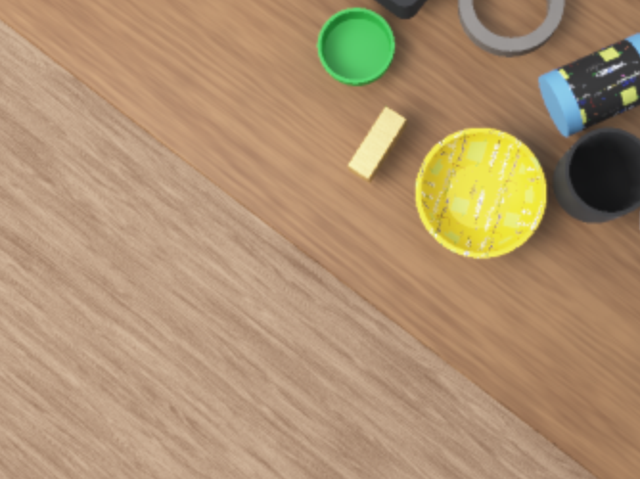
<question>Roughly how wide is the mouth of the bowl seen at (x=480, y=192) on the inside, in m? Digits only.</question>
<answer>0.113</answer>
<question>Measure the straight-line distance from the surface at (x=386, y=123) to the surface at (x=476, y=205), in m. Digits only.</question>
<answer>0.120</answer>
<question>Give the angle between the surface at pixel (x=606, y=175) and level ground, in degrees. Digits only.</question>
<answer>0</answer>
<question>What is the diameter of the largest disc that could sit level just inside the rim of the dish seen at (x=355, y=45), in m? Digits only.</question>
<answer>0.068</answer>
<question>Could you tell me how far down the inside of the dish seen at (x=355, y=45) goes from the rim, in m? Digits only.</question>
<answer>0.022</answer>
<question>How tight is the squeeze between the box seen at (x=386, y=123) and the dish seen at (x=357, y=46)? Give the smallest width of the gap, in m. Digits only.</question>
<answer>0.032</answer>
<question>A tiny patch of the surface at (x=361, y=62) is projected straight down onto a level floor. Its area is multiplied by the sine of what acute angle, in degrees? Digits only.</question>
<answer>90</answer>
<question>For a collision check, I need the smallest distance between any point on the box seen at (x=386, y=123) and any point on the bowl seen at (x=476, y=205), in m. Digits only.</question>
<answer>0.035</answer>
